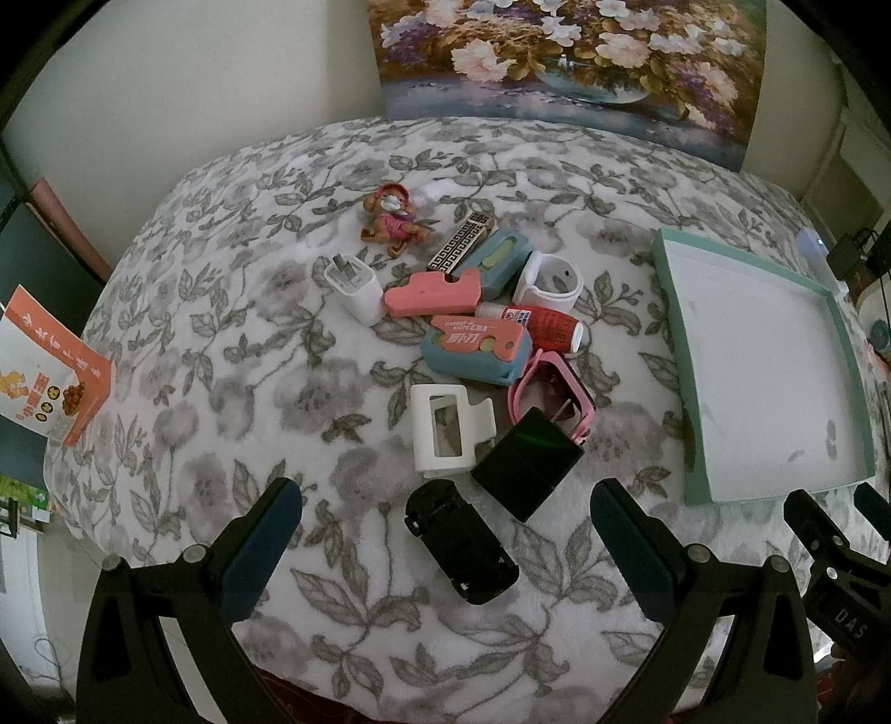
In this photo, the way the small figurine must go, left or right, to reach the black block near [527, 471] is right.
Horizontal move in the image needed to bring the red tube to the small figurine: left.
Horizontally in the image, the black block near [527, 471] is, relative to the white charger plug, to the right.
